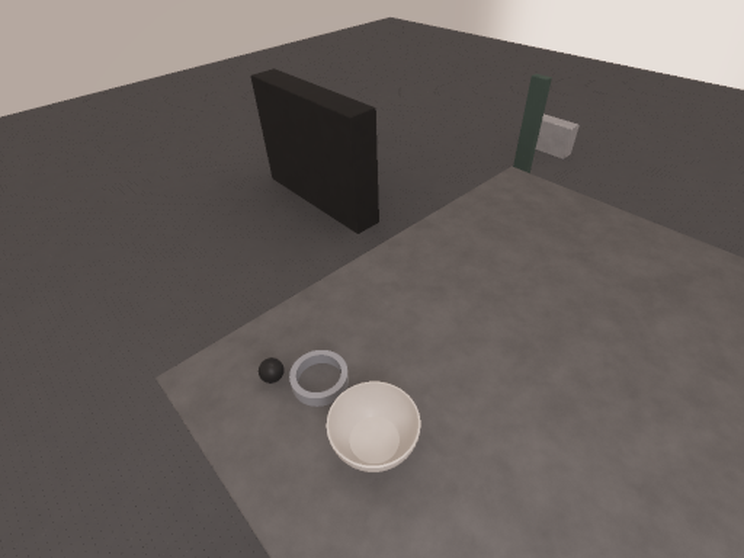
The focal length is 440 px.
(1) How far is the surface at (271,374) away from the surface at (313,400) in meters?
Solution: 0.084
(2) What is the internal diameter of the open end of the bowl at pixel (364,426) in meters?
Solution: 0.129
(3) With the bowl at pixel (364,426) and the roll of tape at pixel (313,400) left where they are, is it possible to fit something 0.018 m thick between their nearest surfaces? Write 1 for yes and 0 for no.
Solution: 1
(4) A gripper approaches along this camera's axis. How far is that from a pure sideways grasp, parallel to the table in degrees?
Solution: 42
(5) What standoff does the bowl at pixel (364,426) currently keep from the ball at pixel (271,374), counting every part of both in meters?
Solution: 0.124
